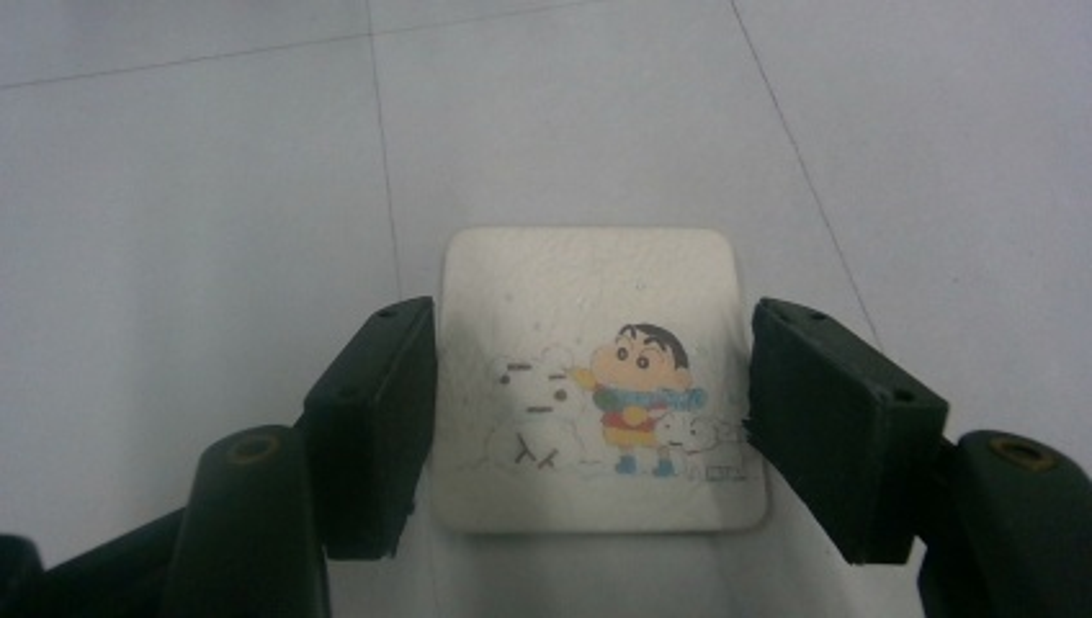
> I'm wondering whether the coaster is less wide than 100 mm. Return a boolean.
True
